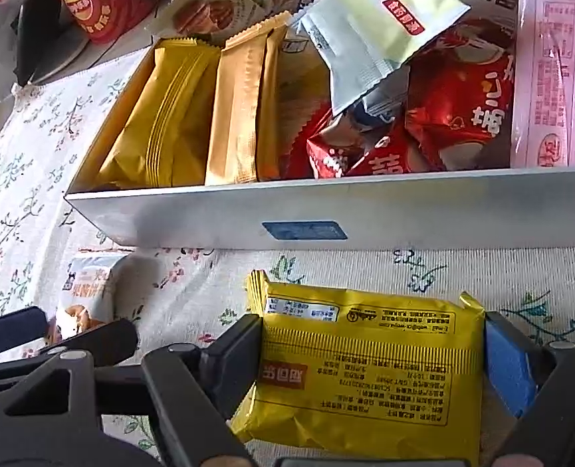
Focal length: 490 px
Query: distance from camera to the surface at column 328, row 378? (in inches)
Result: 4.9 in
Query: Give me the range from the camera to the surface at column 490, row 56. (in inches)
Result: 6.3 in
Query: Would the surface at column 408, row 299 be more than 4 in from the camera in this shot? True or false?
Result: True
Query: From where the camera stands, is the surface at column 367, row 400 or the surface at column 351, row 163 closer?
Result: The surface at column 367, row 400
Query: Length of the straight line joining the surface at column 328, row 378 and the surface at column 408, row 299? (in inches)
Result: 1.2 in
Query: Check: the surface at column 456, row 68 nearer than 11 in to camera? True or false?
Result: True
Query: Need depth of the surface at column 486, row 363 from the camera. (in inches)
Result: 4.6 in
